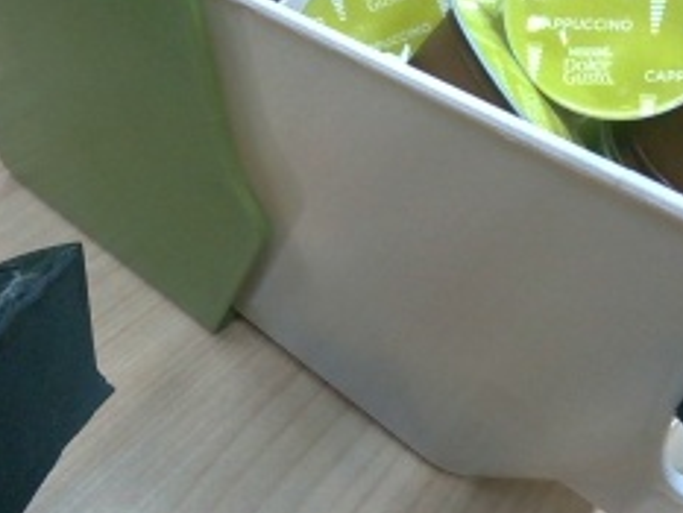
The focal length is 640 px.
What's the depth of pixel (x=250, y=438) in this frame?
174 millimetres.
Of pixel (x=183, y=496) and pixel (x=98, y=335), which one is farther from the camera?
Pixel (x=98, y=335).
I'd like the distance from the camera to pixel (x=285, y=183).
121 millimetres.
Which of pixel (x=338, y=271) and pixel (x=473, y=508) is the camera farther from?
Pixel (x=473, y=508).
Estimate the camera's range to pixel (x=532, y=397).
108 millimetres.
